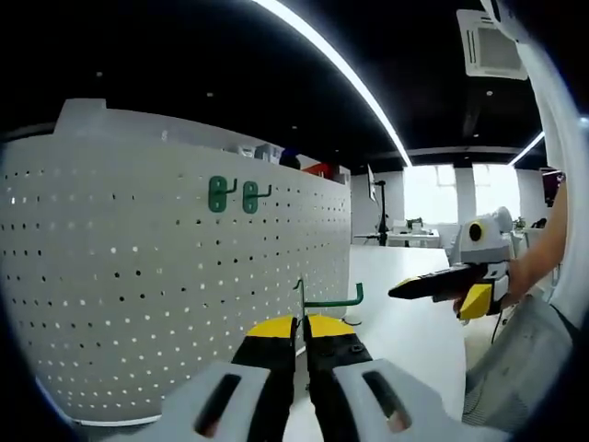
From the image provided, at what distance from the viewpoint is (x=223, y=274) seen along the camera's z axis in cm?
23.0

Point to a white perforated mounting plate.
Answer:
[167,304]

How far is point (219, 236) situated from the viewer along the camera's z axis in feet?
0.745

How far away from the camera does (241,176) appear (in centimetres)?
25.0

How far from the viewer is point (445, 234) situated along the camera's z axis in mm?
4168

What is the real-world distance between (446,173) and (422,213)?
1426 millimetres

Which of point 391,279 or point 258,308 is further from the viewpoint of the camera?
point 391,279

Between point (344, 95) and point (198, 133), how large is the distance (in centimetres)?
227.0

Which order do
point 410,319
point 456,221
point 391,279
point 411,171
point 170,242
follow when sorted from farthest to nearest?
1. point 411,171
2. point 456,221
3. point 391,279
4. point 410,319
5. point 170,242

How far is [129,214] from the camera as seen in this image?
14.1cm

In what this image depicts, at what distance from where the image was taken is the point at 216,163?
0.719 ft

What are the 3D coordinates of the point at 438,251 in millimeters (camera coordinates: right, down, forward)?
(1251, 237, 1377)

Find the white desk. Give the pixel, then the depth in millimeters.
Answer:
(405,322), 430 millimeters

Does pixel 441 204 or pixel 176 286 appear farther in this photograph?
pixel 441 204

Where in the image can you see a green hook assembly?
(325,304)

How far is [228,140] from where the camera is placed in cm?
274.9

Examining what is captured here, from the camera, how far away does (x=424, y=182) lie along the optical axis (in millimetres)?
4532

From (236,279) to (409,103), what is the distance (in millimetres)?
3661

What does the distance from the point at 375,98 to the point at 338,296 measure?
261.6 centimetres

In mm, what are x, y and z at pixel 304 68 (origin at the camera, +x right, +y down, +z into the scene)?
(94, -1976, 1881)
